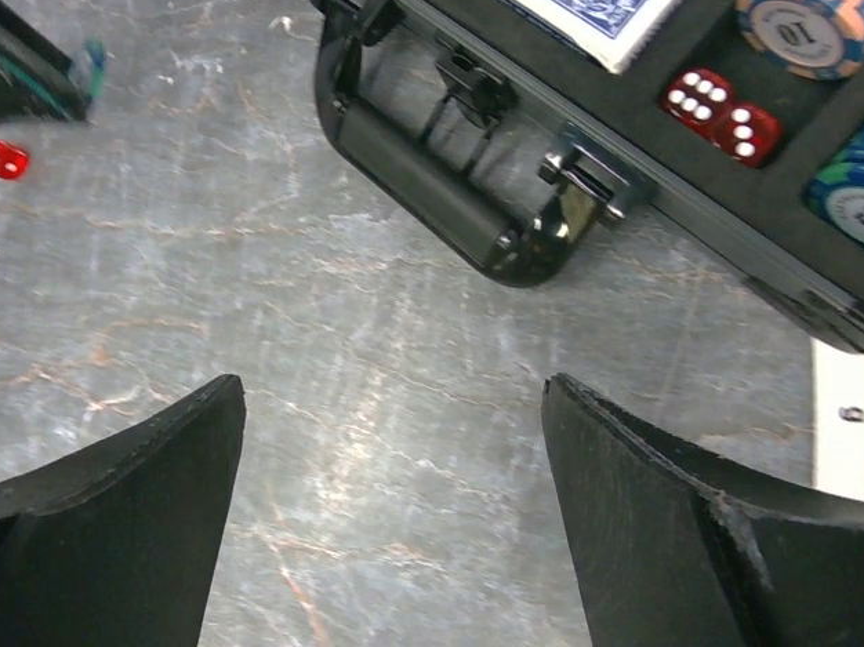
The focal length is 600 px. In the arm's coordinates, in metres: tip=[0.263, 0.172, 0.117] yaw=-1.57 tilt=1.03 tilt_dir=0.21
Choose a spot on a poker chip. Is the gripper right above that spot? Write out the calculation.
Poker chip: at (817, 26)
Going straight down, the gripper lands at: (481, 383)
Error right in the picture ≈ 0.111 m
Error up in the picture ≈ 0.099 m
Picture right, in the arm's axes = (cos(yaw), sin(yaw)) = (cos(-1.57), sin(-1.57)) = (0.001, -1.000)
Picture up, in the arm's axes = (-sin(yaw), cos(yaw)) = (1.000, 0.001)
Move = error right * picture right + error up * picture up = 0.111 * (0.001, -1.000) + 0.099 * (1.000, 0.001) = (0.099, -0.111) m
Goal = tip + move = (0.263, 0.172) + (0.099, -0.111) = (0.362, 0.061) m
Distance to move = sqrt(0.099^2 + (-0.111)^2) = 0.149 m
Lined up (within 0.02 m)? 0.149 >= 0.02, so no
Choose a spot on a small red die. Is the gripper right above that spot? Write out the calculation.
Small red die: at (0, 156)
Going straight down, the gripper lands at: (481, 383)
Error right in the picture ≈ -0.266 m
Error up in the picture ≈ 0.127 m
Picture right, in the arm's axes = (cos(yaw), sin(yaw)) = (cos(-1.57), sin(-1.57)) = (0.001, -1.000)
Picture up, in the arm's axes = (-sin(yaw), cos(yaw)) = (1.000, 0.001)
Move = error right * picture right + error up * picture up = -0.266 * (0.001, -1.000) + 0.127 * (1.000, 0.001) = (0.127, 0.266) m
Goal = tip + move = (0.263, 0.172) + (0.127, 0.266) = (0.390, 0.438) m
Distance to move = sqrt(0.127^2 + 0.266^2) = 0.295 m
Lined up (within 0.02 m)? 0.295 >= 0.02, so no
